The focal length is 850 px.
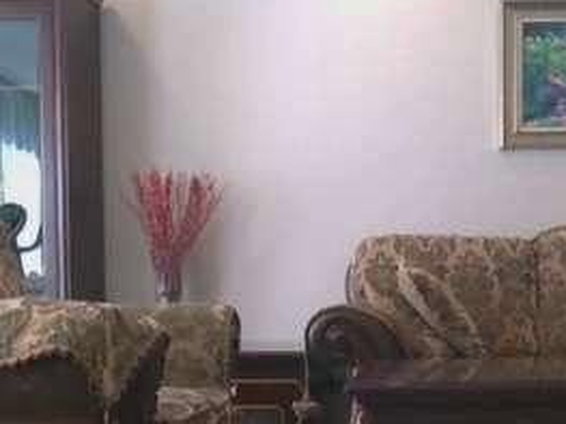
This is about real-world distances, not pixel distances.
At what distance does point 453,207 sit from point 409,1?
3.067 feet

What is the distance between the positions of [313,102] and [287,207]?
0.482 metres

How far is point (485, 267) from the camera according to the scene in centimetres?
337.2

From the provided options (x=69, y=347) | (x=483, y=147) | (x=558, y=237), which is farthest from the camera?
(x=483, y=147)

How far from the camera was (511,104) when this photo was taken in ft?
12.278

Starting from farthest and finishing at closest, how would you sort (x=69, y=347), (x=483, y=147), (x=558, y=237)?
(x=483, y=147) > (x=558, y=237) > (x=69, y=347)

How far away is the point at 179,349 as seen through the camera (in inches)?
90.73

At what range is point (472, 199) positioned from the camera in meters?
3.731

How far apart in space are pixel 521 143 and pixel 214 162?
1.369 meters

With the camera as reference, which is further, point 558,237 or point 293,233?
point 293,233

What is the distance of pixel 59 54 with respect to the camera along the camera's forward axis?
363.0 cm

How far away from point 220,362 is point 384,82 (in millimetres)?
1933

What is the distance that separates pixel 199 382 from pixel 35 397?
89.5 centimetres

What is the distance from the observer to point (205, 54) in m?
3.988

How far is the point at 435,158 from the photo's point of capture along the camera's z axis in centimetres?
377.8

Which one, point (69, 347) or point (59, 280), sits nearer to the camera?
point (69, 347)

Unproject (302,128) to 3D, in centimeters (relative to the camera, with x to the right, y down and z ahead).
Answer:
(9.4, -36.4, 388.4)

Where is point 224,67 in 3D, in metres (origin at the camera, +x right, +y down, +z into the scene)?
(-0.248, -0.629, 3.969)

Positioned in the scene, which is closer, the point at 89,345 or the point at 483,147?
the point at 89,345

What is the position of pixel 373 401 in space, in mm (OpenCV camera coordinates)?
(177, 372, 1633)

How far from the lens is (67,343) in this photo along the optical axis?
1.392 meters

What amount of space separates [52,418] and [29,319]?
0.172m

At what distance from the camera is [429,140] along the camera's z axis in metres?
3.791
